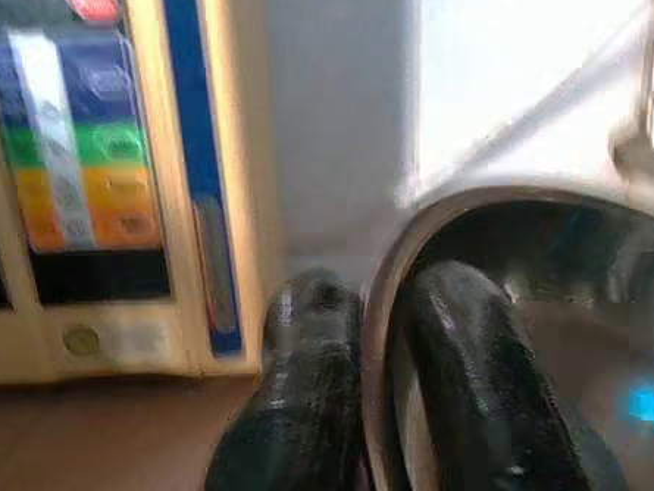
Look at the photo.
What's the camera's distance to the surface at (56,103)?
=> approximately 0.283 m
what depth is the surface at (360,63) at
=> approximately 0.440 m
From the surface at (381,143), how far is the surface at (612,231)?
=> approximately 0.296 m
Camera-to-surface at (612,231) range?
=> approximately 0.170 m
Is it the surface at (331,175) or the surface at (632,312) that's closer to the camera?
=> the surface at (632,312)
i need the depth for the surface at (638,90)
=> approximately 0.428 m
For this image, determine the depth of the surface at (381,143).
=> approximately 0.453 m
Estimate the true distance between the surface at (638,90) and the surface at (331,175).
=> approximately 0.233 m
